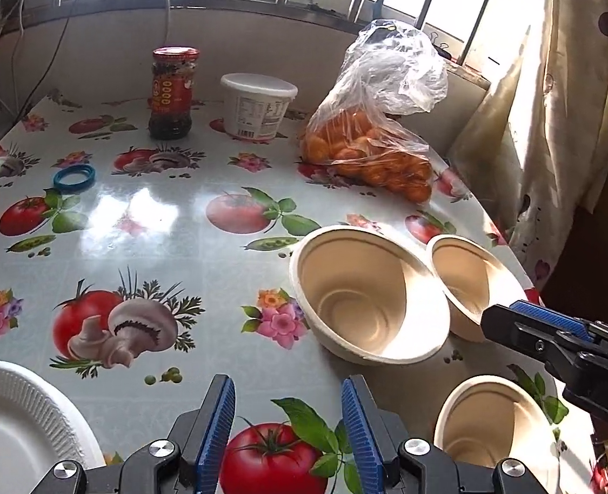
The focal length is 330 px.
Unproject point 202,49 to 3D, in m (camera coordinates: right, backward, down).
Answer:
(-0.176, -0.516, -0.372)

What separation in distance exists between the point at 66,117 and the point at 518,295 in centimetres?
73.1

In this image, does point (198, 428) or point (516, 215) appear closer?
point (198, 428)

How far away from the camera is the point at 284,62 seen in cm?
56.9

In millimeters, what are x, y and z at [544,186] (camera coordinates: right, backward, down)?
(495, -550, -146)

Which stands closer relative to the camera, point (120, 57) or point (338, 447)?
point (338, 447)

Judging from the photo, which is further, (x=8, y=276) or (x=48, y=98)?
(x=48, y=98)

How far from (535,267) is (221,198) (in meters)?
0.636

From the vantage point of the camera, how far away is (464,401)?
200mm

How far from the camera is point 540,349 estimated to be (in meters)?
0.120

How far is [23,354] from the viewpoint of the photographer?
0.558 feet

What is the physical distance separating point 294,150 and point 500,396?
43.2 centimetres

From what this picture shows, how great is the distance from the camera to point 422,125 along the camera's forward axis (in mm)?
714

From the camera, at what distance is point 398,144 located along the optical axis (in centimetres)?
47.1

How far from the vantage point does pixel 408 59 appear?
14.15 inches

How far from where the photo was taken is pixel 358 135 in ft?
1.529

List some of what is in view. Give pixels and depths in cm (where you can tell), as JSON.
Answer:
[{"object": "blue ring", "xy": [73, 178]}, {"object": "white tub", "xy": [258, 104], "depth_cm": 45.1}, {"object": "red-lidded jar", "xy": [173, 94], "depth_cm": 40.4}, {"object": "curtain", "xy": [573, 78]}]

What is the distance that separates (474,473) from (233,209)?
0.326m
